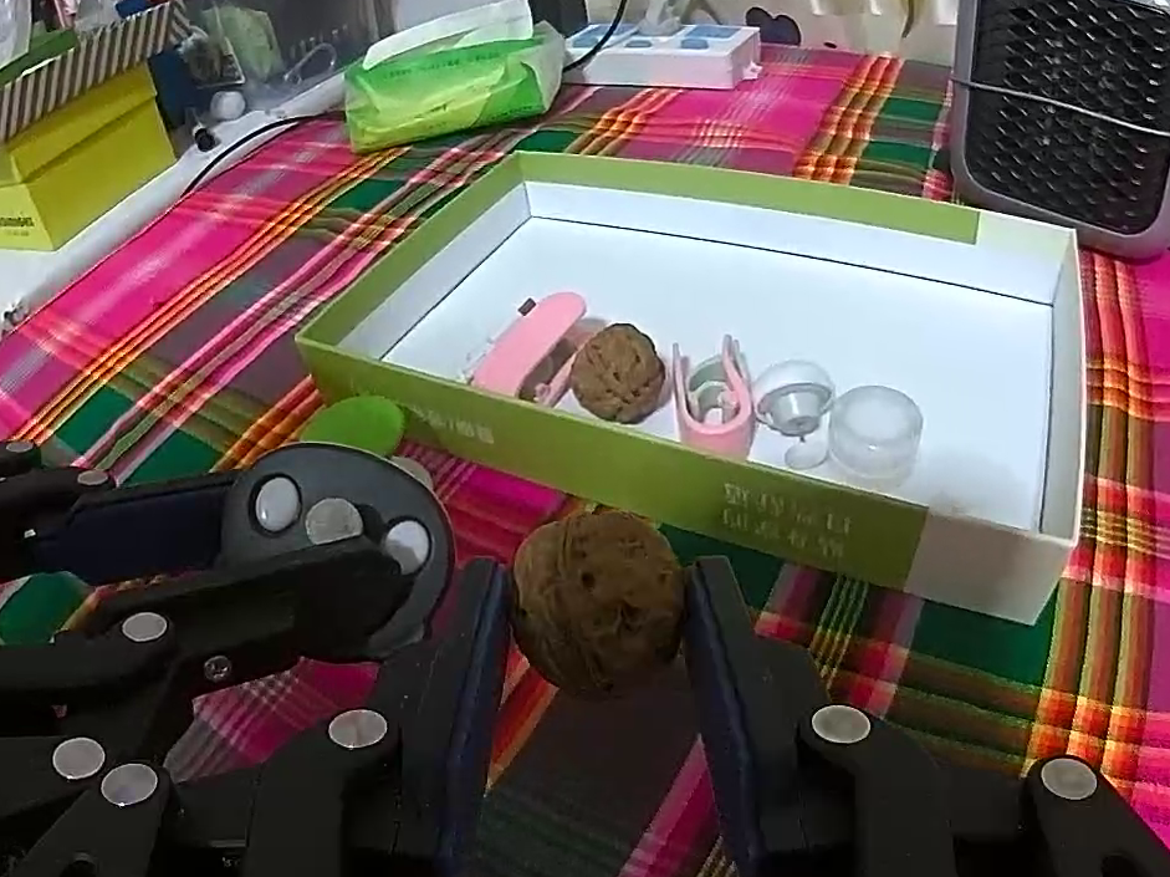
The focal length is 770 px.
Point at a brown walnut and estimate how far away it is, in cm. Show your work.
Position in the image: (596, 597)
Edge pixels: (599, 509), (599, 693)
Size in the image = 693 - 509 = 184 px
Physical size ~ 2.8 cm
Distance from the camera = focal length * physical size / size in the image = 770 * 2.8 / 184 = 11.7 cm
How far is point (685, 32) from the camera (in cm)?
49.9
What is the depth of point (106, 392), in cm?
30.8
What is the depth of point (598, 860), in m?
0.143
